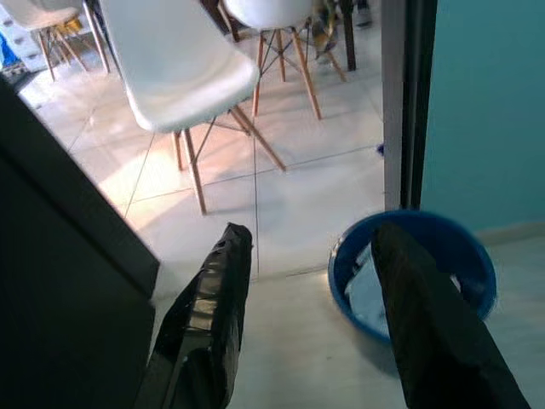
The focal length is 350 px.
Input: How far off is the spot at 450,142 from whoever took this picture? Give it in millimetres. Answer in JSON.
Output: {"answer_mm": 700}
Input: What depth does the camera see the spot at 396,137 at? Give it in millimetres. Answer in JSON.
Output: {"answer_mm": 801}
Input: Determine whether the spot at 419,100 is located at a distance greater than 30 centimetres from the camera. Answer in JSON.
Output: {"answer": true}
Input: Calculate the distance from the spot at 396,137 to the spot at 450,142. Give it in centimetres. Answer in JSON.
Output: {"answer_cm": 12.9}
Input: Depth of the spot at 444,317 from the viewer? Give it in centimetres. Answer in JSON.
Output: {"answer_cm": 6.8}
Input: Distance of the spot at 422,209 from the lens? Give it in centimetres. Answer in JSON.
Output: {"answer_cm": 84.8}
